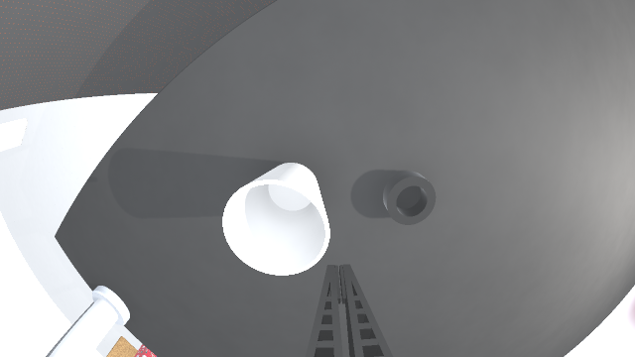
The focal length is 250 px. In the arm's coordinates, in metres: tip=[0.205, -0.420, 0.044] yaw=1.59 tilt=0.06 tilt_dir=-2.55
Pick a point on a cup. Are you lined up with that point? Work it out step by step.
Cup: pixel (278, 221)
Going straight down, the gripper lands at: (333, 184)
Offset right in the picture ≈ -0.052 m
Offset up in the picture ≈ -0.028 m
Picture right, in the arm's axes = (cos(yaw), sin(yaw)) = (cos(1.59), sin(1.59)) = (-0.019, 1.000)
Picture up, in the arm's axes = (-sin(yaw), cos(yaw)) = (-1.000, -0.019)
Move = offset right × picture right + offset up × picture up = -0.052 × (-0.019, 1.000) + (-0.028) × (-1.000, -0.019) = (0.029, -0.051) m
New position = tip + move = (0.205, -0.420) + (0.029, -0.051) = (0.234, -0.471) m
Length of the move = √(0.029² + (-0.051)²) = 0.059 m
Lined up (within 0.02 m)? 0.059 ≥ 0.02, so no
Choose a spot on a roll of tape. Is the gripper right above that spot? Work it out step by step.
Roll of tape: pixel (418, 207)
Going straight down, the gripper lands at: (333, 184)
Offset right in the picture ≈ 0.087 m
Offset up in the picture ≈ -0.022 m
Picture right, in the arm's axes = (cos(yaw), sin(yaw)) = (cos(1.59), sin(1.59)) = (-0.019, 1.000)
Picture up, in the arm's axes = (-sin(yaw), cos(yaw)) = (-1.000, -0.019)
Move = offset right × picture right + offset up × picture up = 0.087 × (-0.019, 1.000) + (-0.022) × (-1.000, -0.019) = (0.020, 0.087) m
New position = tip + move = (0.205, -0.420) + (0.020, 0.087) = (0.225, -0.333) m
Length of the move = √(0.020² + 0.087²) = 0.089 m
Lined up (within 0.02 m)? 0.089 ≥ 0.02, so no
